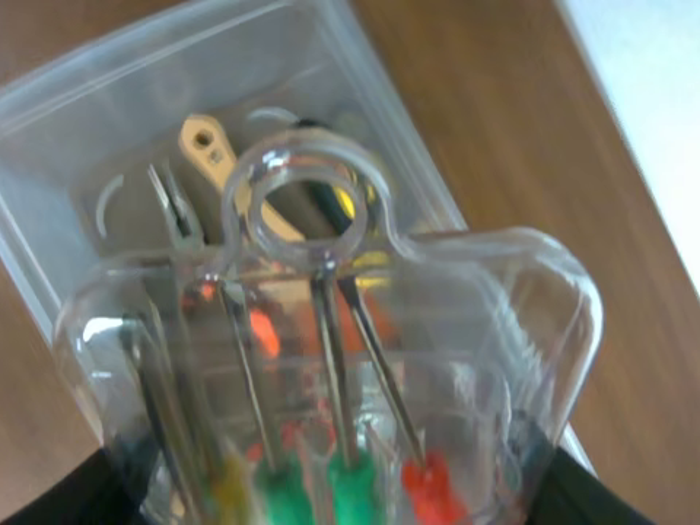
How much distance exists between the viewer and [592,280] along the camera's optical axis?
1.163ft

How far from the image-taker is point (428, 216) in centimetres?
32.8

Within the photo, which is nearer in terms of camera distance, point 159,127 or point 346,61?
point 159,127

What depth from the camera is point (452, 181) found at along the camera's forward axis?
0.335m

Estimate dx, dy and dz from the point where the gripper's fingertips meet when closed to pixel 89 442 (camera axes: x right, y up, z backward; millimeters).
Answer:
(-151, -74, -180)

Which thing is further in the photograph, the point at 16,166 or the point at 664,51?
the point at 664,51

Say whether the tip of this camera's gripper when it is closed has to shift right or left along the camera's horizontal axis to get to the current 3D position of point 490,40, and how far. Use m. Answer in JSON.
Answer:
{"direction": "right", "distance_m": 0.107}

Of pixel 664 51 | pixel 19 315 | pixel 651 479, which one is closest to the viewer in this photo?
pixel 19 315

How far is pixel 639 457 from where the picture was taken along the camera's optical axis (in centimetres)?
35.8

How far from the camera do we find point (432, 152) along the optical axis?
0.332 m

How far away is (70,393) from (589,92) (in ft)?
1.356

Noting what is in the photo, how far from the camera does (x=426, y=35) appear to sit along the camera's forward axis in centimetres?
33.5

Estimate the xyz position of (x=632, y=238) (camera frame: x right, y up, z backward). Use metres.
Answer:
(0.213, 0.018, -0.365)

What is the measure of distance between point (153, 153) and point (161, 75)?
52mm

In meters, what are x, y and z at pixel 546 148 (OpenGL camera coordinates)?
(0.143, 0.084, -0.352)

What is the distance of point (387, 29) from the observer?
0.329 metres

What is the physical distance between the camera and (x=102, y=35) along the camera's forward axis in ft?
0.942

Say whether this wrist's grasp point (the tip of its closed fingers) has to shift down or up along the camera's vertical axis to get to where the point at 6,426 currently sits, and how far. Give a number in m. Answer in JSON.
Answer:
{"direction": "down", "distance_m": 0.062}

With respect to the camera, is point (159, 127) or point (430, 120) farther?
point (430, 120)

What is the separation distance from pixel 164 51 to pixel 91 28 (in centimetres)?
12.0

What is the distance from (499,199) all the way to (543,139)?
0.058m

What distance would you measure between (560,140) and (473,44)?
96 mm

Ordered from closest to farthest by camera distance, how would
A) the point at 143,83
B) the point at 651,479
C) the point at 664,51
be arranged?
1. the point at 143,83
2. the point at 664,51
3. the point at 651,479

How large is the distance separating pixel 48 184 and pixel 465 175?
27.1 centimetres

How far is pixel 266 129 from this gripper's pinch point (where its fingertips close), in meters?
0.250

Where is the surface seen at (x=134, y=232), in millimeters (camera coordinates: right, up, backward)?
(-133, 18, -286)

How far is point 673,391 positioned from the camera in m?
0.367
